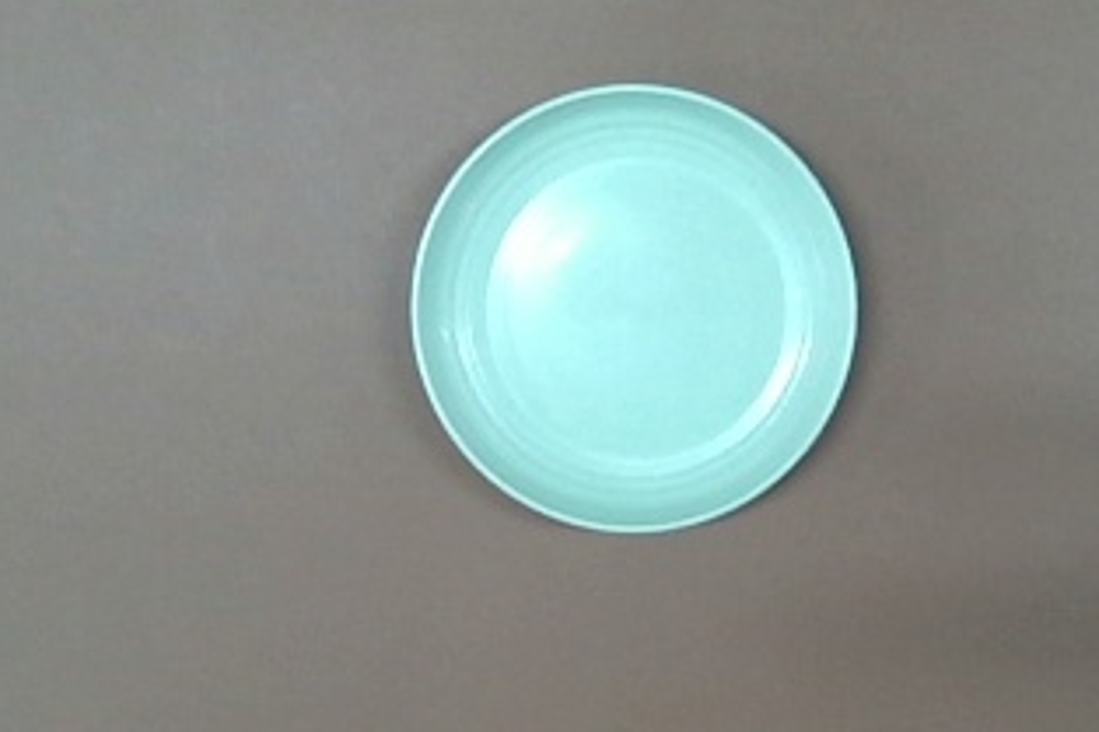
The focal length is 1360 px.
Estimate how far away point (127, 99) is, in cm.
62.0
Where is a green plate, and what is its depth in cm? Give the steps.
Position in the image: (635, 281)
Edges: (635, 85), (635, 530)
Size in the image = 530 − 85 = 445 px
Real size ≈ 19.9 cm
Distance = focal length × real size ÷ size in the image = 1360 × 19.9 ÷ 445 = 60.8 cm
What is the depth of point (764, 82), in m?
0.617
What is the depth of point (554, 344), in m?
0.629
